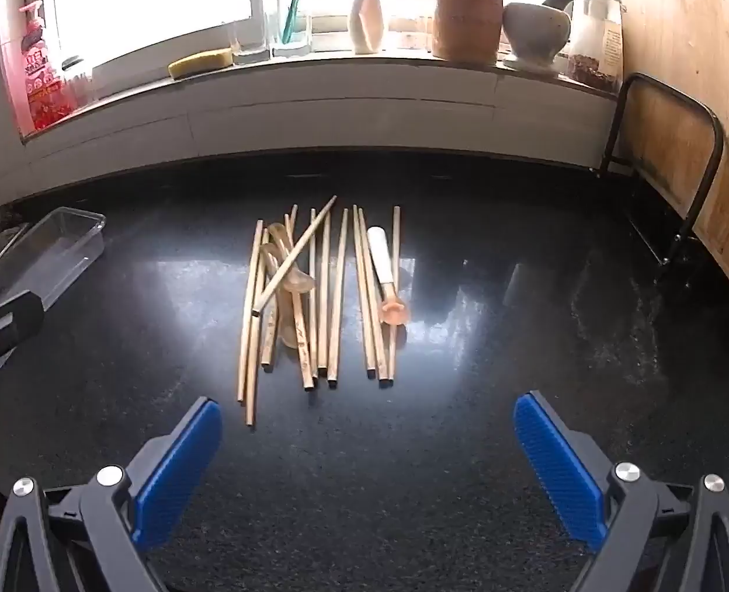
Determine the distance from the spot at pixel 94,173 to the spot at pixel 500,280. Give it in centimeters. Tell me briefly.
Around 70.6cm.

Determine the distance from the spot at pixel 228,525 to the spot at pixel 378,361. Give it in centimeters. Tell me briefly.
Around 16.7cm.

Determine the distance from the spot at pixel 386,296 to the spot at pixel 566,222. Give it in centimeters. Tell me briefly.
Around 29.3cm.

